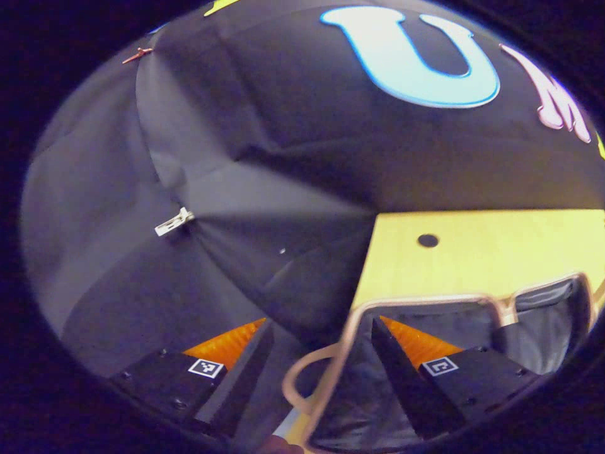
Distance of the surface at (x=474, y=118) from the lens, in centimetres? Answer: Maybe 22.1 cm.
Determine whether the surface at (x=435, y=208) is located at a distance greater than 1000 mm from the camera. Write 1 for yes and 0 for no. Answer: 0
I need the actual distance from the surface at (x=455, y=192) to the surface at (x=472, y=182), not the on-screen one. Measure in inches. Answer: I get 2.0 in.
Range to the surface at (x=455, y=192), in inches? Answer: Its depth is about 14.5 in.
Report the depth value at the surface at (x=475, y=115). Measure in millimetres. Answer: About 214 mm.
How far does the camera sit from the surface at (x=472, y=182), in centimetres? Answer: Approximately 32.9 cm.
